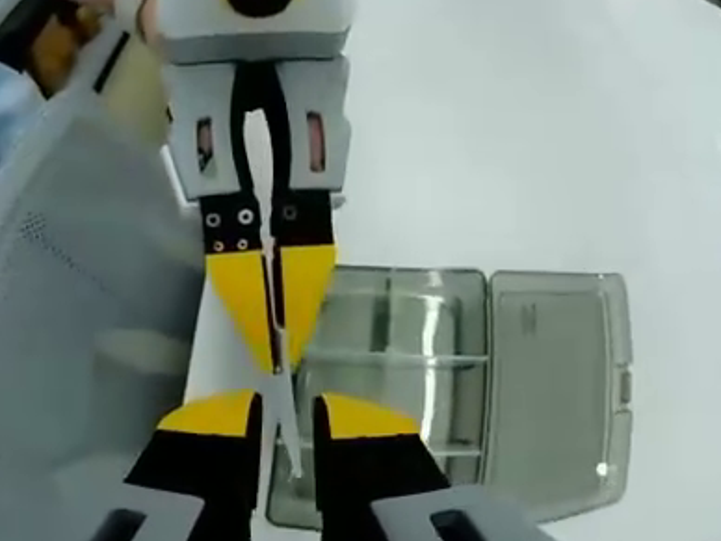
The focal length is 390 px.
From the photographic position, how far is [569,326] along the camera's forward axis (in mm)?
241

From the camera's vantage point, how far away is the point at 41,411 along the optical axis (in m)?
0.196

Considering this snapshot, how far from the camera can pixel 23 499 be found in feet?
0.514

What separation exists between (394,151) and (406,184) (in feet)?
0.112

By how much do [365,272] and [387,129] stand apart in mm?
137

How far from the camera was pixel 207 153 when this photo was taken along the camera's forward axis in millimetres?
135

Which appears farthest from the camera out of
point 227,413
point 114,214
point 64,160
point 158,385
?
point 158,385

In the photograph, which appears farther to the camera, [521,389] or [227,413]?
[521,389]

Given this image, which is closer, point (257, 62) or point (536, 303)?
point (257, 62)

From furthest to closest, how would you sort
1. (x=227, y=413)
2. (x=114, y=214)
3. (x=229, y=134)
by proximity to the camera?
1. (x=114, y=214)
2. (x=229, y=134)
3. (x=227, y=413)

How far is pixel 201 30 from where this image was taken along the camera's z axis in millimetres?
112

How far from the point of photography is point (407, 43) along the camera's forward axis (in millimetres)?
366

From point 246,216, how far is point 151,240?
0.576 feet

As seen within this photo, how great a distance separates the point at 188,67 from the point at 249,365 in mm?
197

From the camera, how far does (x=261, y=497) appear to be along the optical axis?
22.9 centimetres

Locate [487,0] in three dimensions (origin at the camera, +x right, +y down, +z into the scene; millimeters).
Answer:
(181, -330, 398)

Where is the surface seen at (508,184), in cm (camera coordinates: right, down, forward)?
(12.5, -6.6, 30.6)

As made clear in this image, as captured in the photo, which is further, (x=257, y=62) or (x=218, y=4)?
(x=257, y=62)

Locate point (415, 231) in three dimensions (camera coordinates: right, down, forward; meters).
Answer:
(0.042, -0.029, 0.293)

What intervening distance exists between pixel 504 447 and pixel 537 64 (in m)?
0.369

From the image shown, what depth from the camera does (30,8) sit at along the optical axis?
0.847 metres

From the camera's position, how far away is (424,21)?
38.0 cm

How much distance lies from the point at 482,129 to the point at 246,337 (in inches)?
11.22
